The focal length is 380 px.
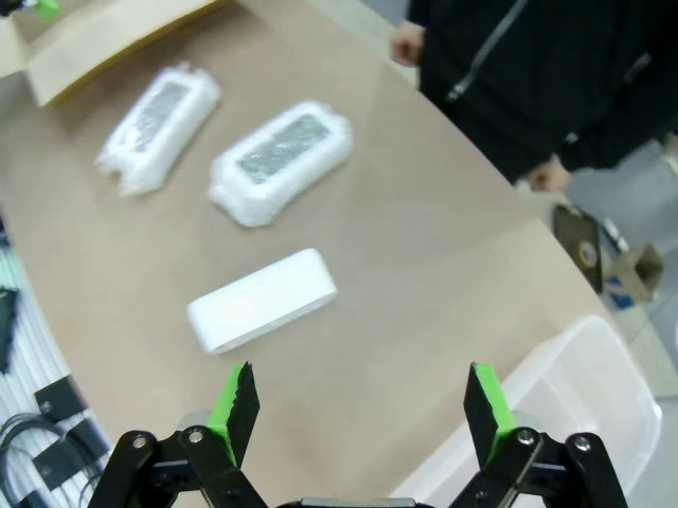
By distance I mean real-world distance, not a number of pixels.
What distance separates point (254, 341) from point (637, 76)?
2.015ft

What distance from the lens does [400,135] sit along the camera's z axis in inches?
19.03

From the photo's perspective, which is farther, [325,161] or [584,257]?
[584,257]

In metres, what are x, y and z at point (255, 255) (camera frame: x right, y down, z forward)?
(-0.098, -0.008, 0.416)

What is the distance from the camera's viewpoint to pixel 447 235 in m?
0.455

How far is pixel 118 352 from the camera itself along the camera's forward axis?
36.4 cm

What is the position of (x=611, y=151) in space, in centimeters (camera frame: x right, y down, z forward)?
(42.0, -17.4, 48.7)

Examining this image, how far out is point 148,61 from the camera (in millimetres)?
468

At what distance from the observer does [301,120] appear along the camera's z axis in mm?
415

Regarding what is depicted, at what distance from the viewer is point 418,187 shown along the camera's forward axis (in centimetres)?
46.7

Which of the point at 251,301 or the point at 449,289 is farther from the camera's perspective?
the point at 449,289

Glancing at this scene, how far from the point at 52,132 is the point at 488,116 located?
63.6 centimetres

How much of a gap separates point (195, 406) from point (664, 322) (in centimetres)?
233.3

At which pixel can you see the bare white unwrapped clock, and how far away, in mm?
[263,298], 337 mm

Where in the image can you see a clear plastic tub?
(551, 414)

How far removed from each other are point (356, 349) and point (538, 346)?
22.5 cm

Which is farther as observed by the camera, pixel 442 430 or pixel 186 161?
pixel 186 161

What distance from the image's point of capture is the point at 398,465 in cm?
37.5

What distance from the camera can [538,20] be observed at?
0.367 m
